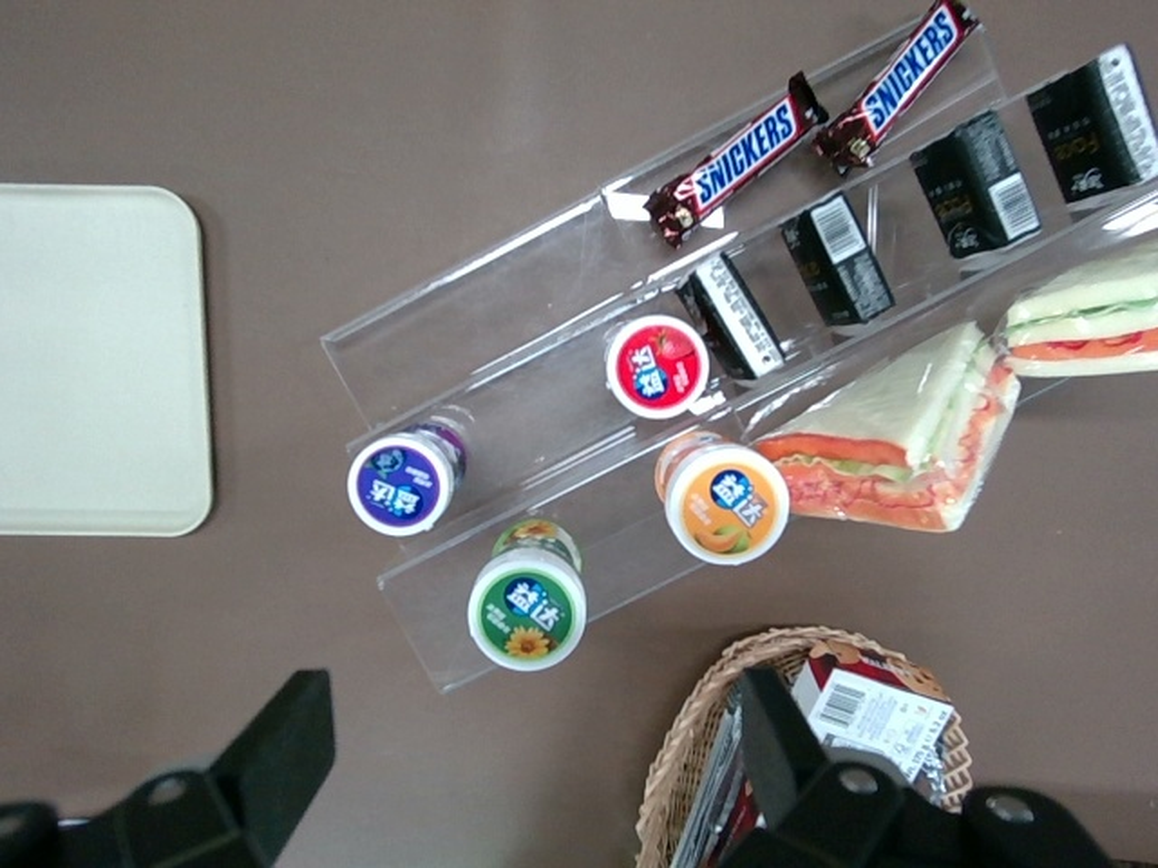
narrower than 2.5 cm, the green label @ (x=529, y=615)?
A: No
B: Yes
-> A
Estimate how far from the lens the green label @ (x=529, y=615) is.
A: 330.3 cm
B: 69.9 cm
C: 32.2 cm
D: 152.0 cm
-> C
